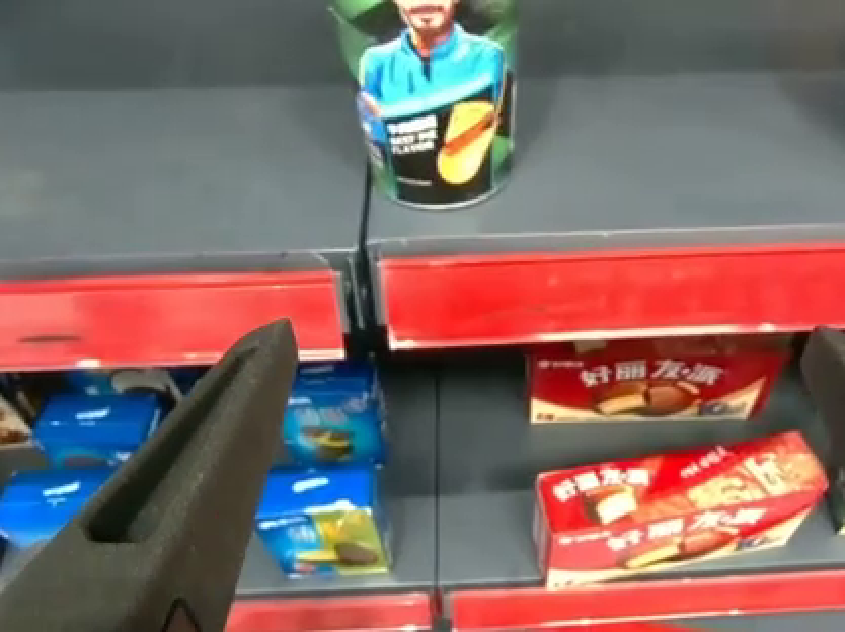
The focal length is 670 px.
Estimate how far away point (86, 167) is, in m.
0.327
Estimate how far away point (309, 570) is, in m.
0.580
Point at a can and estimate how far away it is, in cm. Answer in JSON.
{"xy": [426, 49], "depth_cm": 25.9}
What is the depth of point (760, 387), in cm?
66.4
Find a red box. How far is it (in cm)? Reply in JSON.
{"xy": [657, 513], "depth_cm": 53.0}
